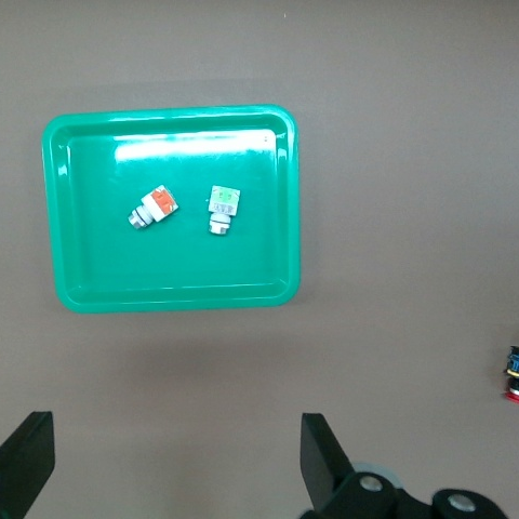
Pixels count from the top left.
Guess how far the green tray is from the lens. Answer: 56.8 centimetres
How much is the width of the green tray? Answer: 32.8 centimetres
